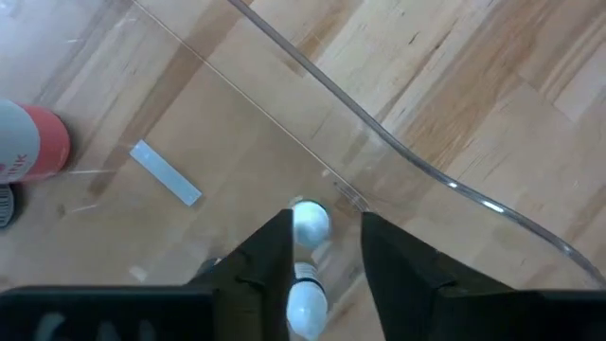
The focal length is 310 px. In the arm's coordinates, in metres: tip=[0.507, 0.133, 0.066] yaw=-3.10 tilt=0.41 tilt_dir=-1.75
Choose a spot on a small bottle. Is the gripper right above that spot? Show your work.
Small bottle: pixel (308, 302)
Where the gripper would land: (326, 221)
Offset right in the image ≈ -0.007 m
Offset up in the image ≈ -0.034 m
Image right, in the arm's axes = (cos(yaw), sin(yaw)) = (cos(-3.10), sin(-3.10)) = (-0.999, -0.042)
Image up, in the arm's axes = (-sin(yaw), cos(yaw)) = (0.042, -0.999)
Move = offset right × image right + offset up × image up = -0.007 × (-0.999, -0.042) + (-0.034) × (0.042, -0.999) = (0.006, 0.034) m
Target = tip + move = (0.507, 0.133) + (0.006, 0.034) = (0.513, 0.167) m
Length of the move = √(0.006² + 0.034²) = 0.035 m
Lined up (within 0.02 m)? 0.035 ≥ 0.02, so no
